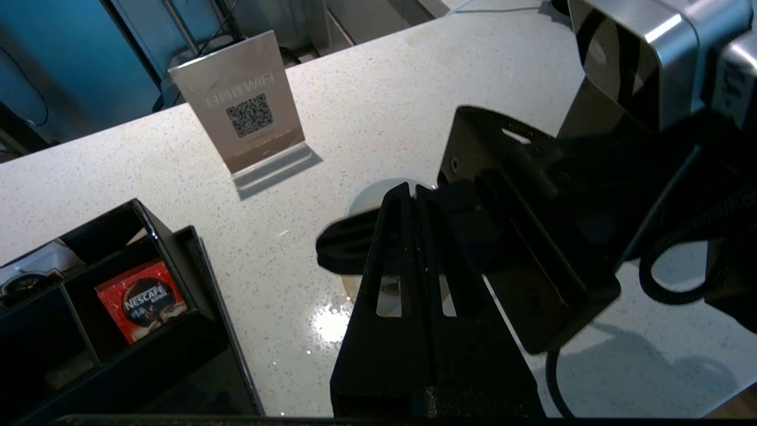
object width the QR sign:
1.8 inches
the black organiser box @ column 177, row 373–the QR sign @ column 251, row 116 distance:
10.7 inches
